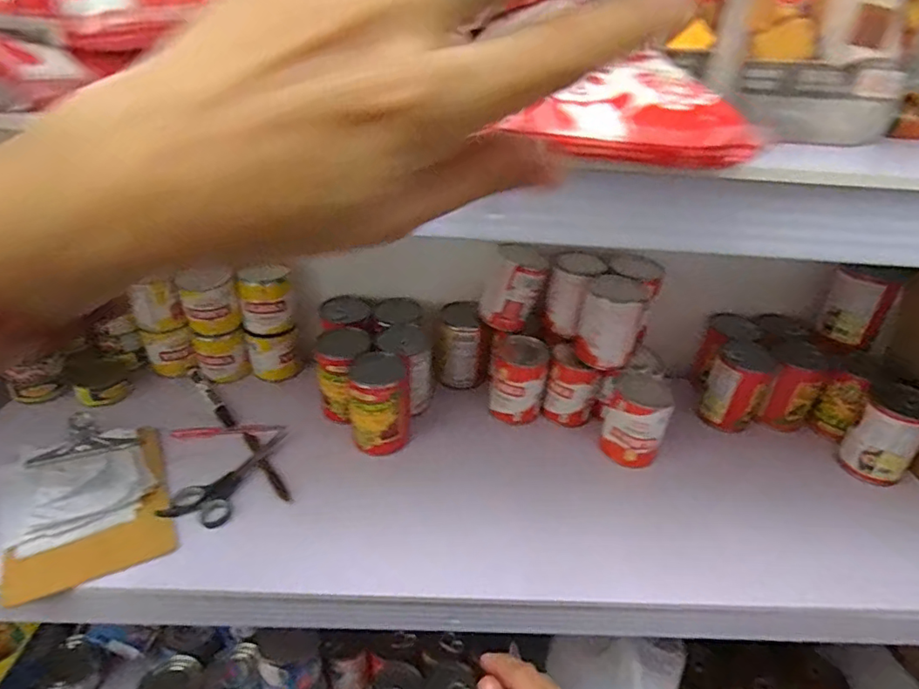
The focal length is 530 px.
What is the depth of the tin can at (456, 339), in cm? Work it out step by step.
Edge pixels: (458, 301), (458, 389)
Actual span ~ 13.2 cm
Apparent span = 389 - 301 = 88 px
Distance = focal length * actual span / apparent span = 530 * 13.2 / 88 = 79.5 cm
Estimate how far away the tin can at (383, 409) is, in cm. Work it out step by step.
Edge pixels: (377, 351), (381, 456)
Actual span ~ 13.3 cm
Apparent span = sqrt((381 - 377)**2 + (456 - 351)**2) = 105 px
Distance = focal length * actual span / apparent span = 530 * 13.3 / 105 = 67.1 cm
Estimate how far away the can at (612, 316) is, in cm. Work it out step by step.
Edge pixels: (624, 276), (596, 369)
Actual span ~ 12.5 cm
Apparent span = sqrt((624 - 596)**2 + (369 - 276)**2) = 97 px
Distance = focal length * actual span / apparent span = 530 * 12.5 / 97 = 68.3 cm
